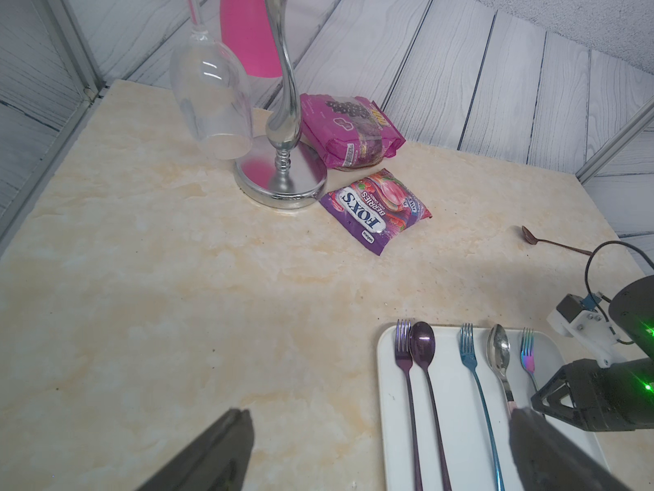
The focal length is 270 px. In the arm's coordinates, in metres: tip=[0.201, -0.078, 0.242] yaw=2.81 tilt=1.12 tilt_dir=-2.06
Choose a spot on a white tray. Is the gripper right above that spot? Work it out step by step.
White tray: at (462, 418)
Going straight down, the gripper lands at: (298, 446)
Offset right in the image ≈ 0.191 m
Offset up in the image ≈ 0.030 m
Image right, in the arm's axes = (cos(yaw), sin(yaw)) = (cos(2.81), sin(2.81)) = (-0.946, 0.326)
Image up, in the arm's axes = (-sin(yaw), cos(yaw)) = (-0.326, -0.946)
Move = offset right × image right + offset up × image up = 0.191 × (-0.946, 0.326) + 0.030 × (-0.326, -0.946) = (-0.190, 0.034) m
New position = tip + move = (0.201, -0.078) + (-0.190, 0.034) = (0.011, -0.044) m
Distance to move = √((-0.190)² + 0.034²) = 0.193 m
Lined up (within 0.02 m)? 0.193 ≥ 0.02, so no
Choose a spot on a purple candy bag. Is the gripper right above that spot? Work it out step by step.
Purple candy bag: at (350, 131)
Going straight down, the gripper lands at: (298, 446)
Offset right in the image ≈ 0.017 m
Offset up in the image ≈ 0.399 m
Image right, in the arm's axes = (cos(yaw), sin(yaw)) = (cos(2.81), sin(2.81)) = (-0.946, 0.326)
Image up, in the arm's axes = (-sin(yaw), cos(yaw)) = (-0.326, -0.946)
Move = offset right × image right + offset up × image up = 0.017 × (-0.946, 0.326) + 0.399 × (-0.326, -0.946) = (-0.146, -0.372) m
New position = tip + move = (0.201, -0.078) + (-0.146, -0.372) = (0.055, -0.450) m
Distance to move = √((-0.146)² + (-0.372)²) = 0.400 m
Lined up (within 0.02 m)? 0.400 ≥ 0.02, so no
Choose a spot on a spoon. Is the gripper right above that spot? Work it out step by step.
Spoon: at (424, 340)
Going straight down, the gripper lands at: (298, 446)
Offset right in the image ≈ 0.138 m
Offset up in the image ≈ 0.107 m
Image right, in the arm's axes = (cos(yaw), sin(yaw)) = (cos(2.81), sin(2.81)) = (-0.946, 0.326)
Image up, in the arm's axes = (-sin(yaw), cos(yaw)) = (-0.326, -0.946)
Move = offset right × image right + offset up × image up = 0.138 × (-0.946, 0.326) + 0.107 × (-0.326, -0.946) = (-0.165, -0.056) m
New position = tip + move = (0.201, -0.078) + (-0.165, -0.056) = (0.036, -0.134) m
Distance to move = √((-0.165)² + (-0.056)²) = 0.174 m
Lined up (within 0.02 m)? 0.174 ≥ 0.02, so no
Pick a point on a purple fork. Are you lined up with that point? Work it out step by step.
Purple fork: at (404, 324)
Going straight down, the gripper lands at: (298, 446)
Offset right in the image ≈ 0.118 m
Offset up in the image ≈ 0.127 m
Image right, in the arm's axes = (cos(yaw), sin(yaw)) = (cos(2.81), sin(2.81)) = (-0.946, 0.326)
Image up, in the arm's axes = (-sin(yaw), cos(yaw)) = (-0.326, -0.946)
Move = offset right × image right + offset up × image up = 0.118 × (-0.946, 0.326) + 0.127 × (-0.326, -0.946) = (-0.153, -0.082) m
New position = tip + move = (0.201, -0.078) + (-0.153, -0.082) = (0.048, -0.160) m
Distance to move = √((-0.153)² + (-0.082)²) = 0.174 m
Lined up (within 0.02 m)? 0.174 ≥ 0.02, so no
